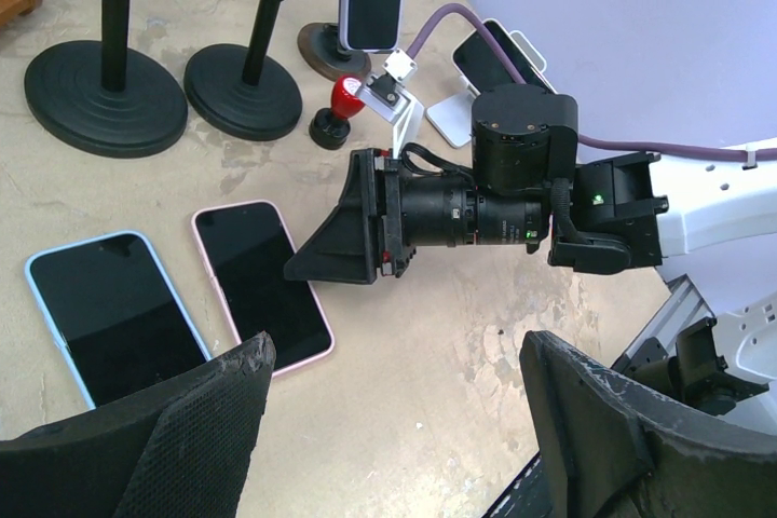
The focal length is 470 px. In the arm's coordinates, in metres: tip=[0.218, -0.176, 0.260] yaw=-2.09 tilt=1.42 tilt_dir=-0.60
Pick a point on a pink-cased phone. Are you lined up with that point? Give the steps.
Pink-cased phone: at (203, 253)
Going straight down, the gripper lands at: (244, 460)
Error right in the picture ≈ -0.066 m
Error up in the picture ≈ 0.148 m
Picture right, in the arm's axes = (cos(yaw), sin(yaw)) = (cos(-2.09), sin(-2.09)) = (-0.496, -0.868)
Picture up, in the arm's axes = (-sin(yaw), cos(yaw)) = (0.868, -0.496)
Move = error right × picture right + error up × picture up = -0.066 × (-0.496, -0.868) + 0.148 × (0.868, -0.496) = (0.161, -0.016) m
New position = tip + move = (0.218, -0.176) + (0.161, -0.016) = (0.379, -0.192) m
Distance to move = √(0.161² + (-0.016)²) = 0.162 m
Lined up (within 0.02 m)? 0.162 ≥ 0.02, so no
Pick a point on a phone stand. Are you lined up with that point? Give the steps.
Phone stand: at (105, 96)
Going straight down, the gripper lands at: (244, 460)
Error right in the picture ≈ -0.170 m
Error up in the picture ≈ 0.253 m
Picture right, in the arm's axes = (cos(yaw), sin(yaw)) = (cos(-2.09), sin(-2.09)) = (-0.496, -0.868)
Picture up, in the arm's axes = (-sin(yaw), cos(yaw)) = (0.868, -0.496)
Move = error right × picture right + error up × picture up = -0.170 × (-0.496, -0.868) + 0.253 × (0.868, -0.496) = (0.304, 0.022) m
New position = tip + move = (0.218, -0.176) + (0.304, 0.022) = (0.522, -0.154) m
Distance to move = √(0.304² + 0.022²) = 0.305 m
Lined up (within 0.02 m)? 0.305 ≥ 0.02, so no
